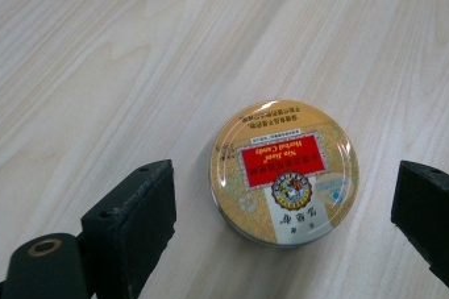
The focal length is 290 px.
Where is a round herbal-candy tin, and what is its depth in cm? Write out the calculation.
Pixel: (283, 169)
Edges: (212, 185), (356, 161)
Apparent size = √((356 − 212)² + (185 − 161)²) = 146 px
Physical size ≈ 6.9 cm
Distance = focal length × physical size ÷ apparent size = 290 × 6.9 ÷ 146 = 13.7 cm
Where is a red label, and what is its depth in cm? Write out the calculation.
Pixel: (292, 154)
Edges: (246, 168), (319, 151)
Apparent size = √((319 − 246)² + (168 − 151)²) = 75 px
Physical size ≈ 3.6 cm
Distance = focal length × physical size ÷ apparent size = 290 × 3.6 ÷ 75 = 13.9 cm
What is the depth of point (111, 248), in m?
0.063
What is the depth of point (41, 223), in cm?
14.0
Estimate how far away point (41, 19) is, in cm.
17.6
